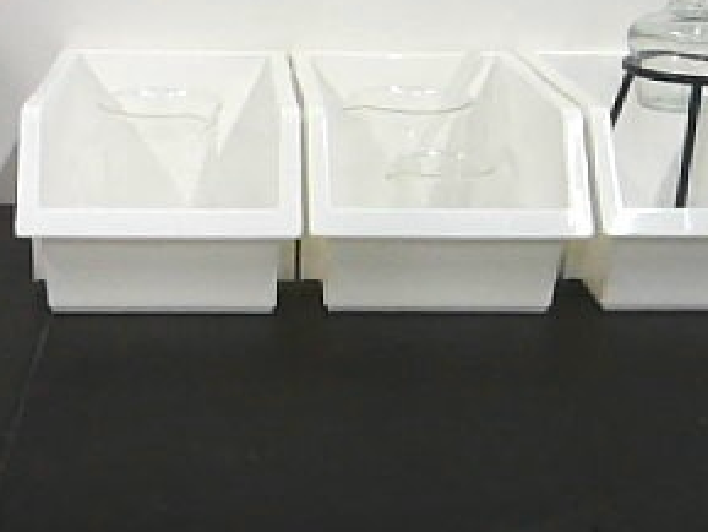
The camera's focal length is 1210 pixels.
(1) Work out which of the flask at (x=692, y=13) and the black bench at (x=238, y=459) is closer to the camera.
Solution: black bench
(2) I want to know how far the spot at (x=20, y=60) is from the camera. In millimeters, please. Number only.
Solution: 809
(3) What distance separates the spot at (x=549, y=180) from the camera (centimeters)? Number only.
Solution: 67.2
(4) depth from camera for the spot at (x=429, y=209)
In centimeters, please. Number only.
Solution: 64.8
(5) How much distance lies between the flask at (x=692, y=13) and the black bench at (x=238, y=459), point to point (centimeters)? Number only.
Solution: 37.8
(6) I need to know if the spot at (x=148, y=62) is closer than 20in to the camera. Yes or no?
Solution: no
